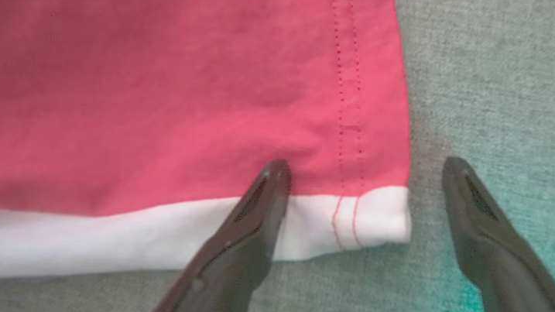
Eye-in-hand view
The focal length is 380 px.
Please report the distance between the lens and the point at column 316, row 255. [metres] Answer: 0.100
Which one's further back, the point at column 227, row 228 or the point at column 29, row 310? Answer: point at column 29, row 310
Please report the distance between the lens and the point at column 178, row 265. [metres] Answer: 0.106
Find the depth of the point at column 238, row 153. [metres] Answer: 0.106
The point at column 407, row 128 — depth (metres)? Answer: 0.098
